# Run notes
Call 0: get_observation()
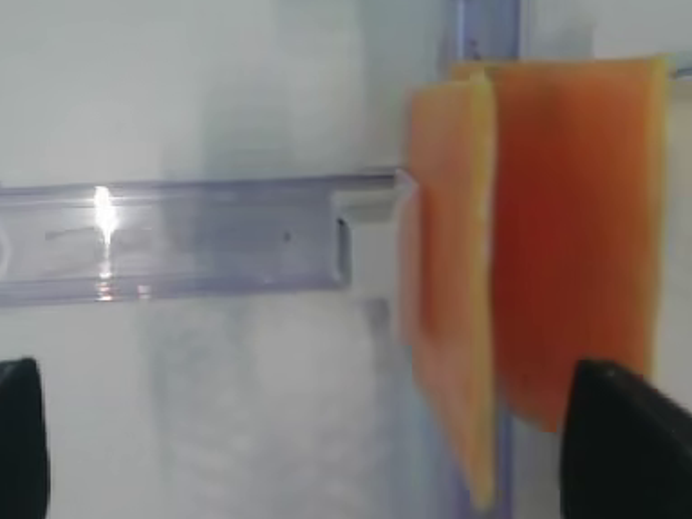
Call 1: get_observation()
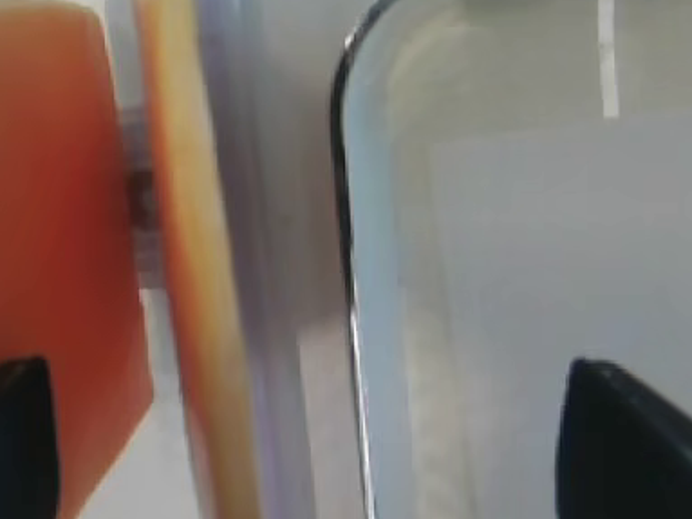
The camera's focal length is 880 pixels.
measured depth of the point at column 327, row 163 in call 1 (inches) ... 7.4
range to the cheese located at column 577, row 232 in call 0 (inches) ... 7.7
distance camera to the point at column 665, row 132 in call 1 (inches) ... 7.2
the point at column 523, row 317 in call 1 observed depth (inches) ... 7.8
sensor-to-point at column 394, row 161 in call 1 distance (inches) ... 7.4
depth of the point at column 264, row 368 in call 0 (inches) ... 10.9
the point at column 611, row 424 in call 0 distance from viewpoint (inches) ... 4.2
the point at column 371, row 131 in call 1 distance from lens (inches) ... 7.3
